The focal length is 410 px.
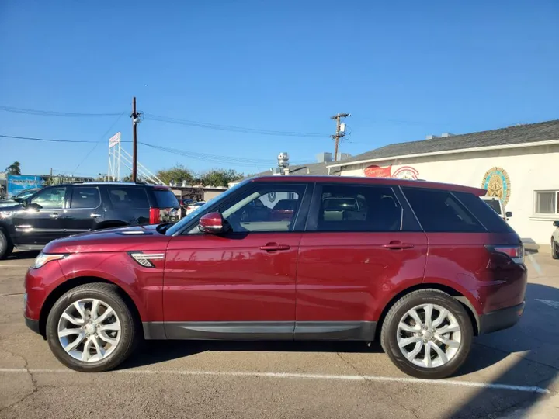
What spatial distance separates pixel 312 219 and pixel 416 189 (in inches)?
43.9

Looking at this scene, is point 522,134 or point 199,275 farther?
point 522,134

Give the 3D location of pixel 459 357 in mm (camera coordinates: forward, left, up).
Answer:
(3715, -1628, -1339)

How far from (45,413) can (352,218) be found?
9.67 feet

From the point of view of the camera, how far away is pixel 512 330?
5215mm

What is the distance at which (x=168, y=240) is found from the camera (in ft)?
12.3

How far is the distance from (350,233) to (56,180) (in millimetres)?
52878

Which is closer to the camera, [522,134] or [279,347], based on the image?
[279,347]

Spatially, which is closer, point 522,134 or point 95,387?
point 95,387

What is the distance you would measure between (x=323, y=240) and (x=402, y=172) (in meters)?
17.2

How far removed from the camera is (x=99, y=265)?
3.67 m

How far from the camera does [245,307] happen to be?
3.67 meters

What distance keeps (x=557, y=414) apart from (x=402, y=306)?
4.51ft

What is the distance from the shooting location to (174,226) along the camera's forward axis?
13.2ft

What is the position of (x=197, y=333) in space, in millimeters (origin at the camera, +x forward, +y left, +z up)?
(3697, 738, -1116)

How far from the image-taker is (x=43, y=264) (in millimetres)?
3795

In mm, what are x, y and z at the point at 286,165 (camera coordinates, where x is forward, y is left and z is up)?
(9117, -164, 975)

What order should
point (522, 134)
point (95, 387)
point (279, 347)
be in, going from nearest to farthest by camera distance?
point (95, 387), point (279, 347), point (522, 134)

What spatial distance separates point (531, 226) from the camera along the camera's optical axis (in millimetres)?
15367

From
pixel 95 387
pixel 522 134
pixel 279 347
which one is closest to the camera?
pixel 95 387

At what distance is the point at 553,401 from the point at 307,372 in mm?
2058

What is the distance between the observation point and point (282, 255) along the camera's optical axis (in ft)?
12.0

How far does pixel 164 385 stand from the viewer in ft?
11.5
